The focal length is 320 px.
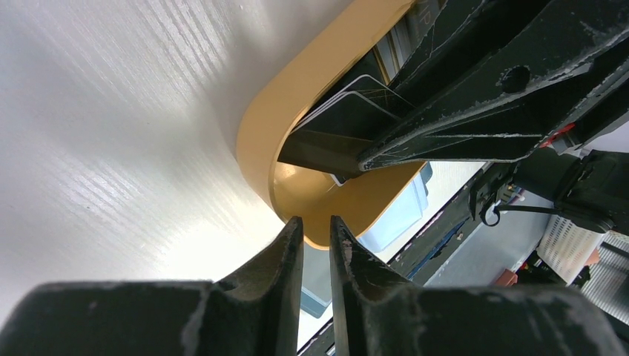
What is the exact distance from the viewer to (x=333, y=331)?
0.336 meters

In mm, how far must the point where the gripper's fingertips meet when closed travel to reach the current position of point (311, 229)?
37

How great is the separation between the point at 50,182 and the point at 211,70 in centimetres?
7.7

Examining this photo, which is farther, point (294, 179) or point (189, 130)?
point (294, 179)

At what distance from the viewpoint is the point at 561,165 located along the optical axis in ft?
1.261

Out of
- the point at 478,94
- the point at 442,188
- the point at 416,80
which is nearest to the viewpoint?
the point at 478,94

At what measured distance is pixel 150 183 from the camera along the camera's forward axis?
0.148 meters

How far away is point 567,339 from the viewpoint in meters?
0.030

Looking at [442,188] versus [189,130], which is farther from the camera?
[442,188]

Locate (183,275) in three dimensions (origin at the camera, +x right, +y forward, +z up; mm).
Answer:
(-78, 183, -55)

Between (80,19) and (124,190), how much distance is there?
0.069 metres

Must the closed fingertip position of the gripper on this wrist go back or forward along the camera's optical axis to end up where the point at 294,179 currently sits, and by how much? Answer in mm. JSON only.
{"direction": "forward", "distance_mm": 47}

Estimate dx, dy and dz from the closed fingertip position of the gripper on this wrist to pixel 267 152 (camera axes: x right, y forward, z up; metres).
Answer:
(-0.020, -0.016, 0.030)

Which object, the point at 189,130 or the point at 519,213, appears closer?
the point at 189,130

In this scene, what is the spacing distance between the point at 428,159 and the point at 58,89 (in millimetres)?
149

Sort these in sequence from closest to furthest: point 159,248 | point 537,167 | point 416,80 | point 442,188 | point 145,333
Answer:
point 145,333 → point 416,80 → point 159,248 → point 442,188 → point 537,167

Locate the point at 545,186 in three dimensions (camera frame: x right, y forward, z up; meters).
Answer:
(0.280, 0.394, -0.009)

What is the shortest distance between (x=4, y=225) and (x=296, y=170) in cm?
13.1

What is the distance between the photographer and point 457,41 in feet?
0.404

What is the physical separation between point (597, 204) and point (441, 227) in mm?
161

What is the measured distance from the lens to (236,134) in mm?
164

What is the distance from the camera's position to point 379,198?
204 mm

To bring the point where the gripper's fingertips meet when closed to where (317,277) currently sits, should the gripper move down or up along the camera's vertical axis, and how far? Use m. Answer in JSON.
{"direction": "down", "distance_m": 0.061}

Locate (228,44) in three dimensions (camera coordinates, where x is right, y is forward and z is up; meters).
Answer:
(-0.040, 0.141, 0.060)

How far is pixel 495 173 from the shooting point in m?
0.403

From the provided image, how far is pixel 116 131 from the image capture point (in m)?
0.130
